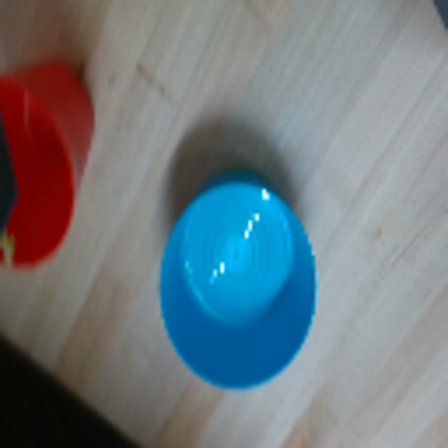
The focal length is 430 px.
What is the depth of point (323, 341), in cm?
38.6
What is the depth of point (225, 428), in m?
0.419
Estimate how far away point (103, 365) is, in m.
0.410
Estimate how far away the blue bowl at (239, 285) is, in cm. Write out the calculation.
True span ≈ 11.9 cm
Edges: (162, 280), (313, 280)
Span in pixels = 313 - 162 = 151 px
Distance = focal length * true span / span in pixels = 430 * 11.9 / 151 = 33.9 cm
